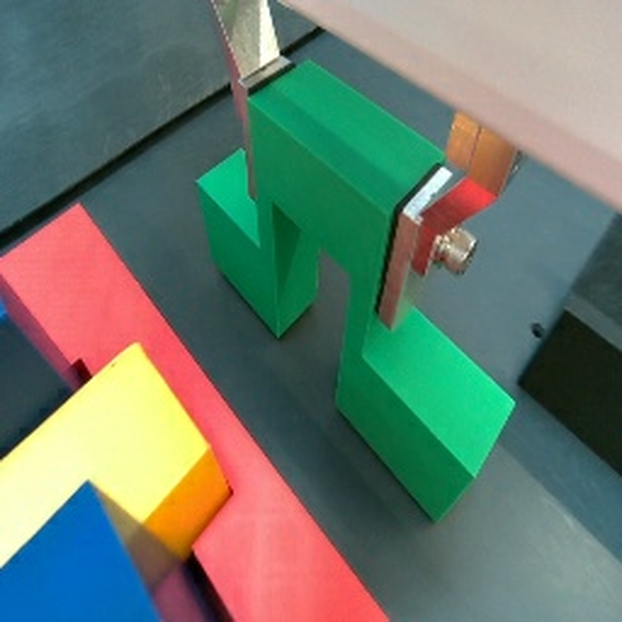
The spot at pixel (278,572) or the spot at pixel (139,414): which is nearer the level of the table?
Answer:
The spot at pixel (278,572).
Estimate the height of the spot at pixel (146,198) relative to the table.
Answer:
0.0 cm.
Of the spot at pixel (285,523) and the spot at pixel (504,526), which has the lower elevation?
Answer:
The spot at pixel (504,526).
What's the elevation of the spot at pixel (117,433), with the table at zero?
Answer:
8.1 cm.
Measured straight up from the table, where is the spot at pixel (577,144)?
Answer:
14.0 cm.
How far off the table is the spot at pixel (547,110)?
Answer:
14.2 cm.
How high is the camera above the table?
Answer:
17.5 cm.
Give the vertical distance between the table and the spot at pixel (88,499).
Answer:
10.9 cm.
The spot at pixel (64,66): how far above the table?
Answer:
4.8 cm.
